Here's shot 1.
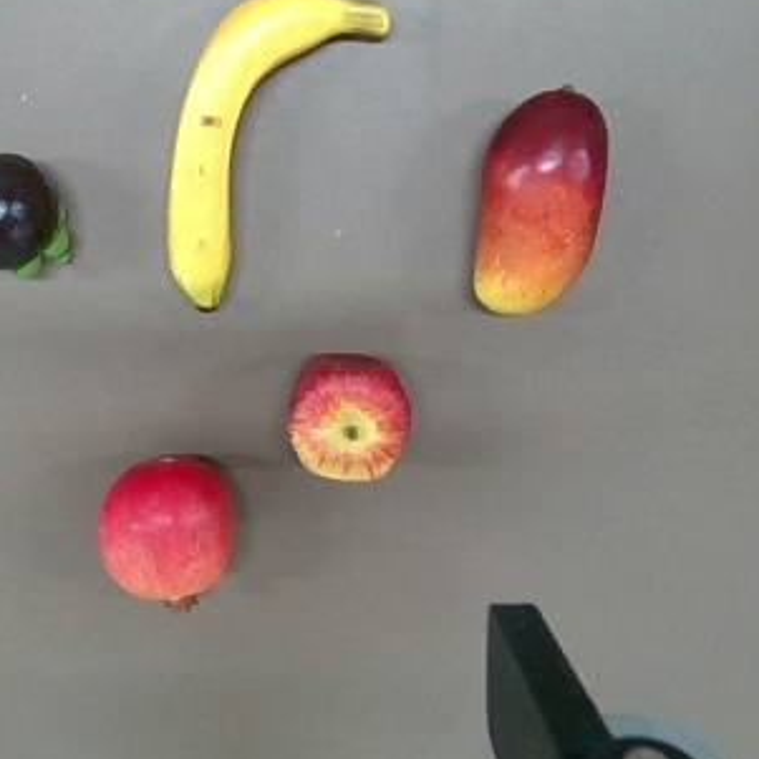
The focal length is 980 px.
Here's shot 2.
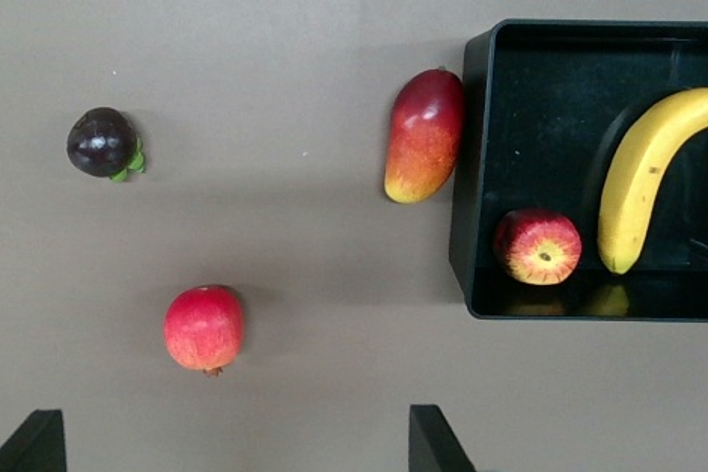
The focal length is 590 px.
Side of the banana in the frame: right.
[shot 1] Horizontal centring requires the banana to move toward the right.
